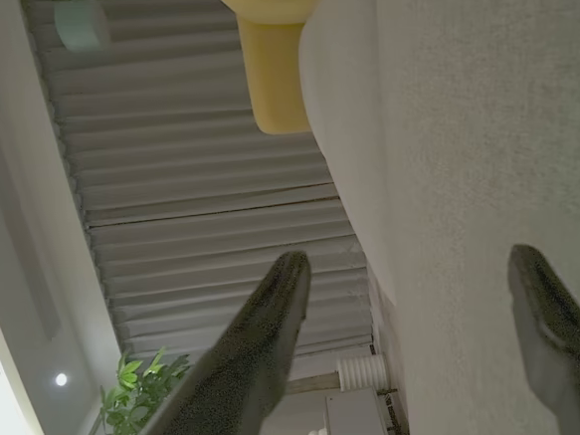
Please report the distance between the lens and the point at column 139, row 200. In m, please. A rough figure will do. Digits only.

4.05

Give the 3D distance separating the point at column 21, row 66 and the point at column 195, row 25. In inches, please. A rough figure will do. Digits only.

46

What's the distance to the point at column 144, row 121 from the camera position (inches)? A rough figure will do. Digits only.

152

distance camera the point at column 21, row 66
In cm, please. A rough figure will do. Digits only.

374

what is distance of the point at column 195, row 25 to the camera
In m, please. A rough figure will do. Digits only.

3.67

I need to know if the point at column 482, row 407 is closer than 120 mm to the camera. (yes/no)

no

